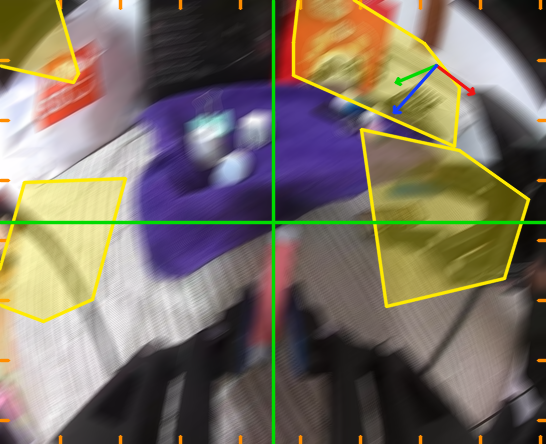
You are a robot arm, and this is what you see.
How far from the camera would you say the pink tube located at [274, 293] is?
From the lens, the pink tube located at [274, 293] is about 4.5 inches away.
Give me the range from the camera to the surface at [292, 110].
In this image, the depth of the surface at [292, 110] is roughly 10.5 inches.
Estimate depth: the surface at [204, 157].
From where the picture was taken, the surface at [204, 157] is about 6.7 inches away.
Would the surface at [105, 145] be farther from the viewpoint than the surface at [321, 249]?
Yes
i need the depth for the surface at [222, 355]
Seen from the camera, the surface at [222, 355] lies at a depth of 2.7 inches.
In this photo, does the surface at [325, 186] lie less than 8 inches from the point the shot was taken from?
Yes
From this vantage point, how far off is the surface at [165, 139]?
The surface at [165, 139] appears at a camera distance of 5.9 inches.
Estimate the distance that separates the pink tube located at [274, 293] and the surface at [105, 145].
The 3D distance between the pink tube located at [274, 293] and the surface at [105, 145] comes to 11.7 inches.
